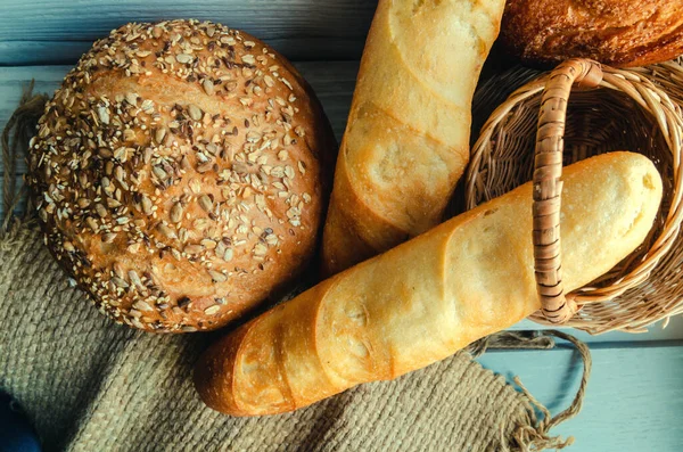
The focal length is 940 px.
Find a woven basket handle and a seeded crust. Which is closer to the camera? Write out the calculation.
Woven basket handle: pixel (553, 185), depth ≈ 49.3 cm
Seeded crust: pixel (180, 173), depth ≈ 55.9 cm
Depths: 49.3 < 55.9
Answer: woven basket handle
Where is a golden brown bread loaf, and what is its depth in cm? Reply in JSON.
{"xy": [427, 293], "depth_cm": 54.7}
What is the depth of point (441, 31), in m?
0.55
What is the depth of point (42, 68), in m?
0.68
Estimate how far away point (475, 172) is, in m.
0.58
